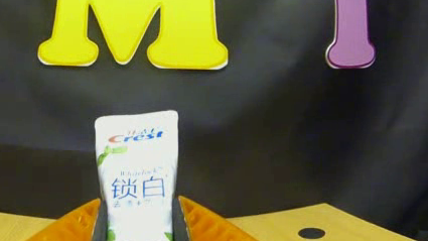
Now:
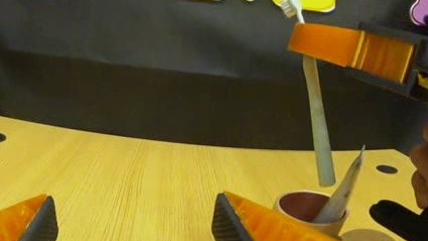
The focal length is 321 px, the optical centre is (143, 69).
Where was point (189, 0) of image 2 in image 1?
[55, 67]
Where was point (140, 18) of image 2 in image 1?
[1, 88]
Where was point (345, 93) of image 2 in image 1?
[250, 157]
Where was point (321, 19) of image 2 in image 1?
[211, 78]
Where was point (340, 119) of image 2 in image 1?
[248, 185]
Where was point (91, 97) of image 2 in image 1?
out of view
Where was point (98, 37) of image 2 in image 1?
out of view
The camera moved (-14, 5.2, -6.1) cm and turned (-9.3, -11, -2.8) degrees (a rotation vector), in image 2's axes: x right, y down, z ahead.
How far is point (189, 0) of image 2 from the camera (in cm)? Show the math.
Match in image 1: (55, 67)
Lens distortion: too large to triangulate
Depth by eye ≈ 62.0 cm
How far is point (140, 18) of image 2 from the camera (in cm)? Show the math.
Match in image 1: (1, 88)
Lens distortion: too large to triangulate
Depth by eye ≈ 63.0 cm
